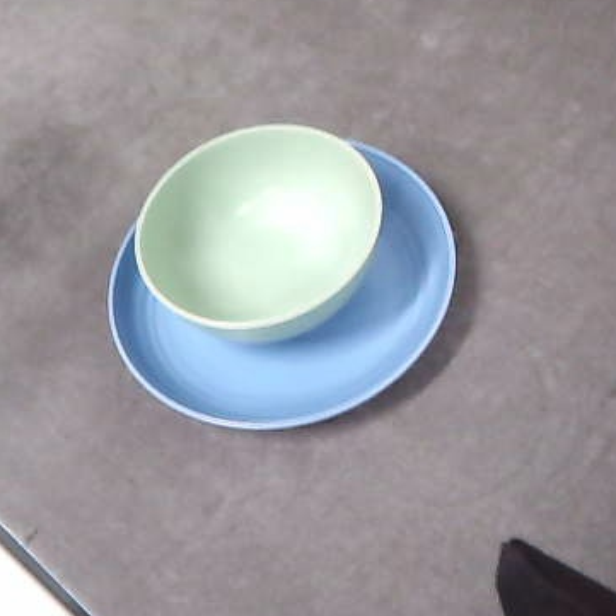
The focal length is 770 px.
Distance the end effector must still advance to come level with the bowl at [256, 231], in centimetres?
36.6
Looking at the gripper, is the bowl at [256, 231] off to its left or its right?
right
